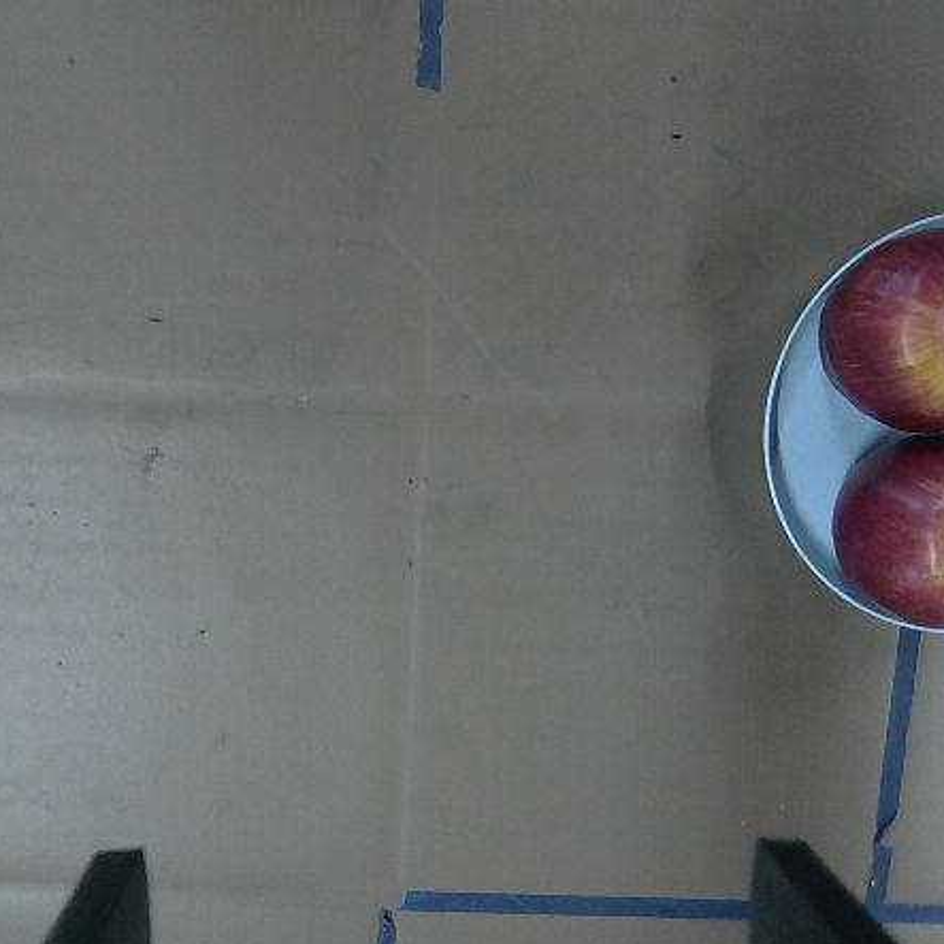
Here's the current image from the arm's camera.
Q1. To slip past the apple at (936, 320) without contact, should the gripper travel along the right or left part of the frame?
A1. left

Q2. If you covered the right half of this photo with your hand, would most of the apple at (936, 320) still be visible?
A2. no

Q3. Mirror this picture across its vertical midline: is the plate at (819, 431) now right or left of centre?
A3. left

